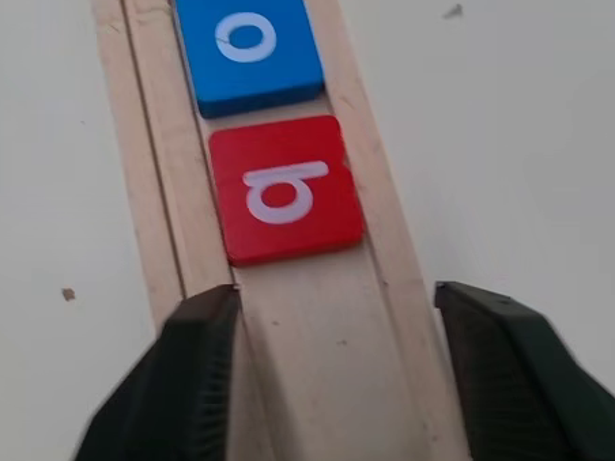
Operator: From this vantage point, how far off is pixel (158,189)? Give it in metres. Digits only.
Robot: 0.122
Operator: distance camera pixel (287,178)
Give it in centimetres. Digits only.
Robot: 11.8
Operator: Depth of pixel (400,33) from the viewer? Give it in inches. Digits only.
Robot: 5.8
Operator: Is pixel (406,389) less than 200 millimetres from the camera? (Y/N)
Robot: Y.
